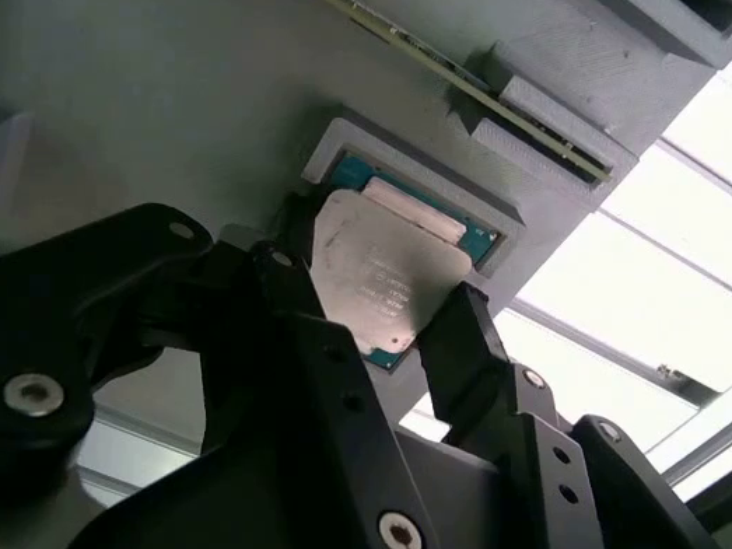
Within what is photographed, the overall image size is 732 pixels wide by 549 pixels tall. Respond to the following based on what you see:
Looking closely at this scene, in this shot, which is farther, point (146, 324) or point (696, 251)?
point (696, 251)

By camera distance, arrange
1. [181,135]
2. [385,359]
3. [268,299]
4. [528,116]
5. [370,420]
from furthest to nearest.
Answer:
[385,359]
[181,135]
[528,116]
[268,299]
[370,420]

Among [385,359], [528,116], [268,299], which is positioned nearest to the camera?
[268,299]

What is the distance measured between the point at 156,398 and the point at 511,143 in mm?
145

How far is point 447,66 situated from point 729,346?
0.144m

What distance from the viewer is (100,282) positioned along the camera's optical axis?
0.276 ft

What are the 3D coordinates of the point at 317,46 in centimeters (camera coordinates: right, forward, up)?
(-1.2, 13.3, 5.4)

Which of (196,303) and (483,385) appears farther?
(483,385)

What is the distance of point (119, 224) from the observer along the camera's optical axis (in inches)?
3.88

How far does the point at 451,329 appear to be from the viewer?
149 millimetres

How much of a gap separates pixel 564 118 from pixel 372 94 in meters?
0.046

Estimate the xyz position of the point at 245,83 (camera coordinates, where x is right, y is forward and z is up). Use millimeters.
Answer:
(-30, 137, 47)

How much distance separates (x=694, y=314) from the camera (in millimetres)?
183

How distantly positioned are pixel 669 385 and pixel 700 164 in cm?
8.4

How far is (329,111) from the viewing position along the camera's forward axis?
0.141m

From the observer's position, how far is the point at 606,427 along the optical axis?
0.117 m

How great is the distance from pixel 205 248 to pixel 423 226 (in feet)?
0.194

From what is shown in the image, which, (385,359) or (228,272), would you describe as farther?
(385,359)

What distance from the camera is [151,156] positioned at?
14.6 cm

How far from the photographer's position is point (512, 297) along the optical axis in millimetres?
170

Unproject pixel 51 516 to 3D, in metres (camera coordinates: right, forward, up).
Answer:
(-0.035, 0.059, -0.027)

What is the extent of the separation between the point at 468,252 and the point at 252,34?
0.249 feet

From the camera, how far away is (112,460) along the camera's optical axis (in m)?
0.217
